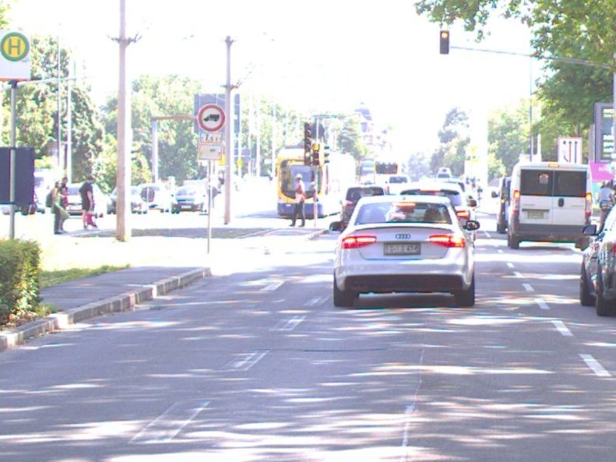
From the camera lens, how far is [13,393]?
20.7 m

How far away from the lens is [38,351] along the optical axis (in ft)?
87.2

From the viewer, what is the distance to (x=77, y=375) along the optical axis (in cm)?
2256

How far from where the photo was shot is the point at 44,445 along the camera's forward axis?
16243mm

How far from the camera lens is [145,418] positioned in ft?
58.4

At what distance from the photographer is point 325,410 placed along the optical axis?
18413 mm

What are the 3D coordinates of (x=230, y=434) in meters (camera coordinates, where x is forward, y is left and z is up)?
(16.53, 0.48, -1.25)

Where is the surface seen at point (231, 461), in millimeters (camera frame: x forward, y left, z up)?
(14998, 425, -1282)

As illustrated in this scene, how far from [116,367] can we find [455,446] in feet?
27.6

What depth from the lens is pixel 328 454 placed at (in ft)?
50.2

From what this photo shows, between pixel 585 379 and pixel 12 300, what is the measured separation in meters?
8.13

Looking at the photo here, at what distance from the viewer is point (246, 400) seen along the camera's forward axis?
19.3 metres

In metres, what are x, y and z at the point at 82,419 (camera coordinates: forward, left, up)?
(18.04, 1.50, -1.26)

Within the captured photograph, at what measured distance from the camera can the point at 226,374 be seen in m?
22.1

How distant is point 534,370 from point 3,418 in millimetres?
6125
